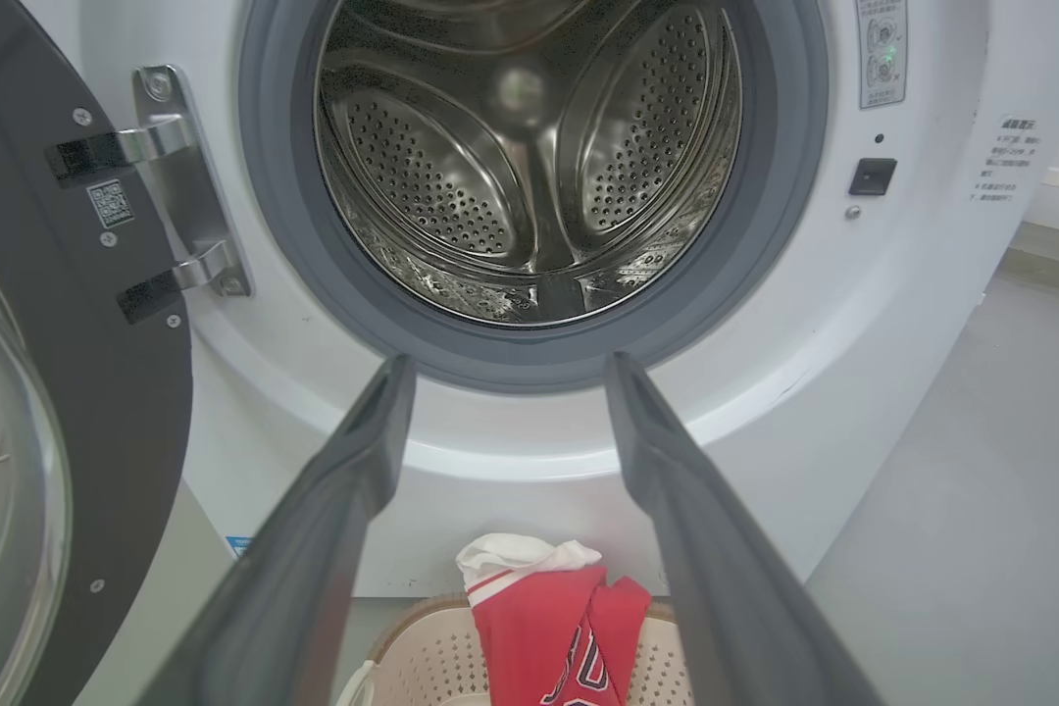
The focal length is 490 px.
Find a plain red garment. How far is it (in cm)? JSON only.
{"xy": [558, 624], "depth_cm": 38.7}
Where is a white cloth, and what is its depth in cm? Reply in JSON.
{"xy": [502, 557], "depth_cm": 41.3}
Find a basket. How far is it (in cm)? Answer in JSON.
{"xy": [424, 670], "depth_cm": 43.2}
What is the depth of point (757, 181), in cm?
30.2
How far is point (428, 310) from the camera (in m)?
0.428
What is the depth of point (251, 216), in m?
0.307
